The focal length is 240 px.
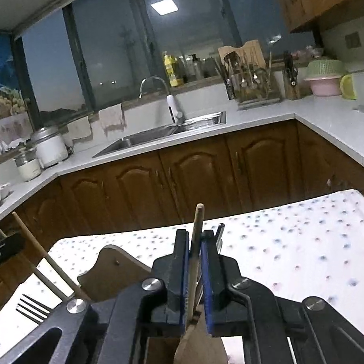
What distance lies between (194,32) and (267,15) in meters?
0.579

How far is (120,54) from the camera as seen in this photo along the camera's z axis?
5.782 feet

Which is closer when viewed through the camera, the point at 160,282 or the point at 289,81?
the point at 160,282

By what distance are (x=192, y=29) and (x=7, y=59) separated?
180.8 cm

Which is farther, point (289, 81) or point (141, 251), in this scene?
point (289, 81)

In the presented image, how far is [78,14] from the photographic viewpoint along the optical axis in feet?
5.479

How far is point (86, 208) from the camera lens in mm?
1490

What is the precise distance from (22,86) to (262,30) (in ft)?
7.353

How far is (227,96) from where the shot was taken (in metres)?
1.573

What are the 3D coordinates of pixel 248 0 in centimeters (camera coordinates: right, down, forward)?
(49.0, -137.1, 141.8)

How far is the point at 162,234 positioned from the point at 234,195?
2.672 ft

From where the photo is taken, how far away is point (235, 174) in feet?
4.044

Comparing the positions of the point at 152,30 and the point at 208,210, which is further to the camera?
the point at 152,30

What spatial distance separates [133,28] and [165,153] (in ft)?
3.961

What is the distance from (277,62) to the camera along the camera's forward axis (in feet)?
4.379

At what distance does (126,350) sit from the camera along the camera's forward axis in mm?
48

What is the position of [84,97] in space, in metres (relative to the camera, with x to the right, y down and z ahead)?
(-0.867, -0.733, 1.938)

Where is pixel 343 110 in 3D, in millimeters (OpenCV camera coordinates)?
(691, -304, 848)

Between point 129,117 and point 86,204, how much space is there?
73.0cm

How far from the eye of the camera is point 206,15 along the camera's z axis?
1.532 m

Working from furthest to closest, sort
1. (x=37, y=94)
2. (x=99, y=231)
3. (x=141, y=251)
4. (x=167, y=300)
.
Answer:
(x=37, y=94)
(x=99, y=231)
(x=141, y=251)
(x=167, y=300)

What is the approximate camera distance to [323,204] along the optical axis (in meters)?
0.440

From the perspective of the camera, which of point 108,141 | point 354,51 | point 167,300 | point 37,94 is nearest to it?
point 167,300
